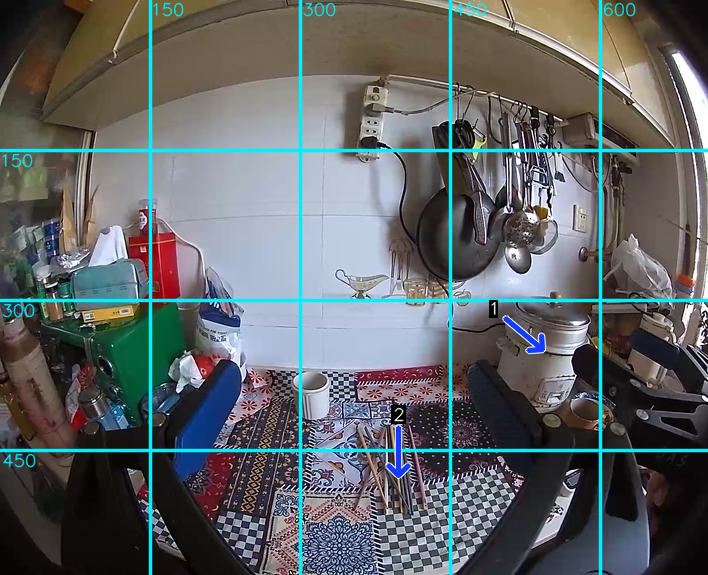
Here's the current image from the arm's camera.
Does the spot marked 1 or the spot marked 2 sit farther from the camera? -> The spot marked 1
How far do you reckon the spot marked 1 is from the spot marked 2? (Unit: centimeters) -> 42.1 centimeters
